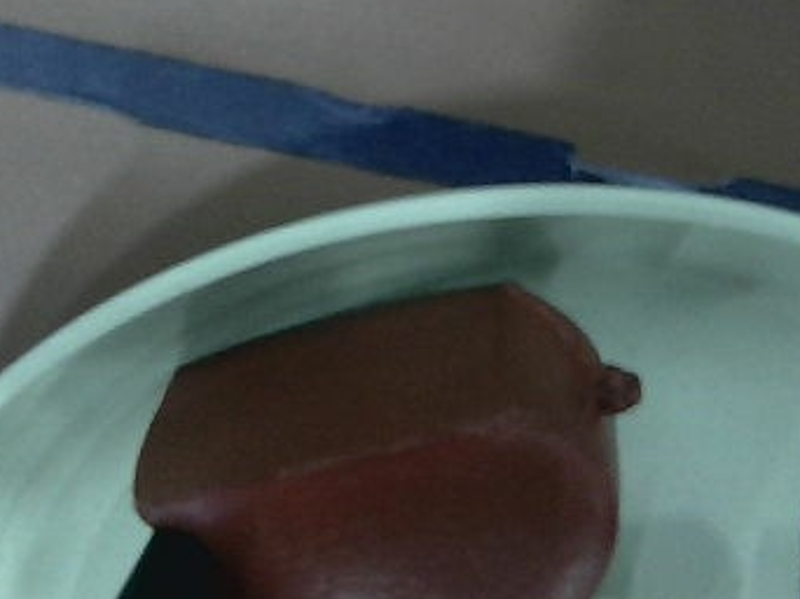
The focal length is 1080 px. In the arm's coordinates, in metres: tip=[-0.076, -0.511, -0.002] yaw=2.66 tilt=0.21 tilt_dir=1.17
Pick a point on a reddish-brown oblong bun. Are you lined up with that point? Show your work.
Reddish-brown oblong bun: pixel (380, 499)
Going straight down, the gripper lands at: (504, 554)
Gap right in the image ≈ -0.017 m
Gap up in the image ≈ 0.033 m
Image right, in the arm's axes = (cos(yaw), sin(yaw)) = (cos(2.66), sin(2.66)) = (-0.886, 0.463)
Image up, in the arm's axes = (-sin(yaw), cos(yaw)) = (-0.463, -0.886)
Move = gap right × image right + gap up × image up = -0.017 × (-0.886, 0.463) + 0.033 × (-0.463, -0.886) = (0.000, -0.037) m
Goal = tip + move = (-0.076, -0.511) + (0.000, -0.037) = (-0.076, -0.548) m
Length of the move = √(0.000² + (-0.037)²) = 0.037 m
Lined up (within 0.02 m)? 0.037 ≥ 0.02, so no
